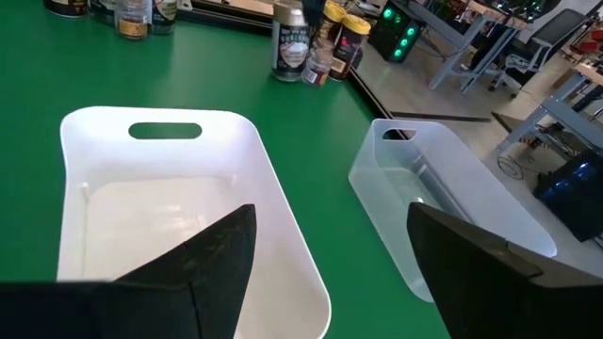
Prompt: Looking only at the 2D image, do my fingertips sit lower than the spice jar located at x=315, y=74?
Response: yes

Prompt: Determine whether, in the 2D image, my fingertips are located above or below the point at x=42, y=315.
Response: above

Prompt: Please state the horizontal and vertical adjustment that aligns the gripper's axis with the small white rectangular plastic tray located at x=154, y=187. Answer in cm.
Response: 14.4 centimeters left, 6.0 centimeters down

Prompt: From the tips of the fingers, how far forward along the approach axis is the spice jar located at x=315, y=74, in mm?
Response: 438 millimeters

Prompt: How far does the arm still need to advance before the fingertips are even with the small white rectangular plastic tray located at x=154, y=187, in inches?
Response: 6.3 inches

